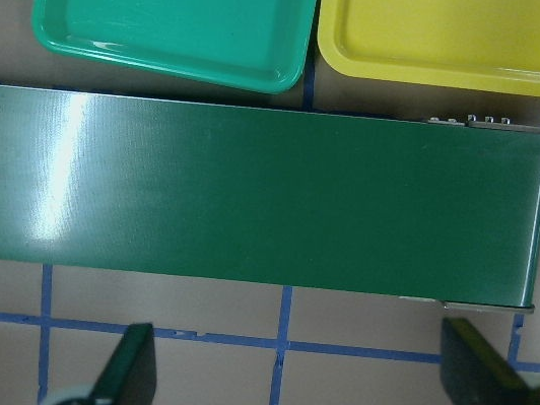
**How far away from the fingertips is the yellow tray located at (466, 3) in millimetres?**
391 mm, roughly.

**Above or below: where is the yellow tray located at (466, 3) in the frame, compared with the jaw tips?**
In the frame, the yellow tray located at (466, 3) is above the jaw tips.

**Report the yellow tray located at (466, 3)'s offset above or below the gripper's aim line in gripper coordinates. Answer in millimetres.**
Move 173 mm up.

